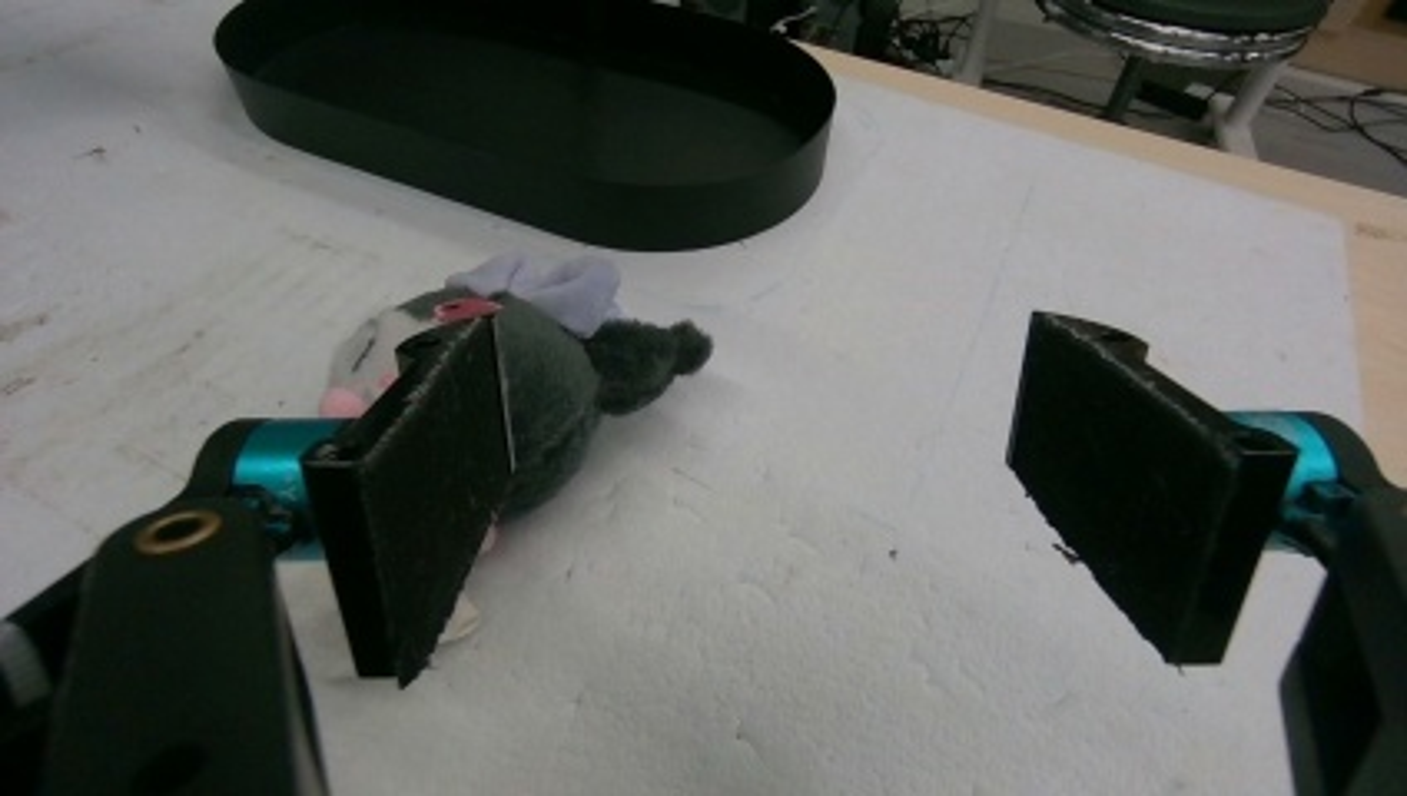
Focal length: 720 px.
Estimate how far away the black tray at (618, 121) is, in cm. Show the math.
Physical size ≈ 25.4 cm
Edges: (257, 124), (827, 124)
Size in pixels = 827 - 257 = 570 px
Depth = focal length · physical size / size in pixels = 720 · 25.4 / 570 = 32.1 cm
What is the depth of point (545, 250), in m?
0.276
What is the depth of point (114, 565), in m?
0.062
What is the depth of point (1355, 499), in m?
0.074
